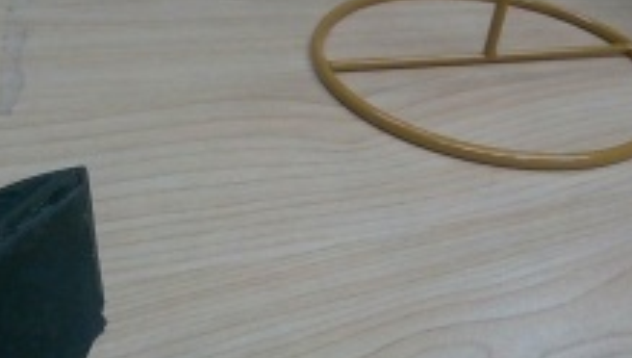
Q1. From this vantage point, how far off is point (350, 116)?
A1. Its depth is about 9.4 inches.

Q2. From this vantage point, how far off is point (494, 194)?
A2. Its depth is about 8.1 inches.

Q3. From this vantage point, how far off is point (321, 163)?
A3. Its depth is about 8.5 inches.

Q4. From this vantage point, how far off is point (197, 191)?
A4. Its depth is about 7.9 inches.

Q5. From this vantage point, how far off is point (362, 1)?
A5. Its depth is about 12.7 inches.

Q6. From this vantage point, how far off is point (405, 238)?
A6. Its depth is about 7.4 inches.

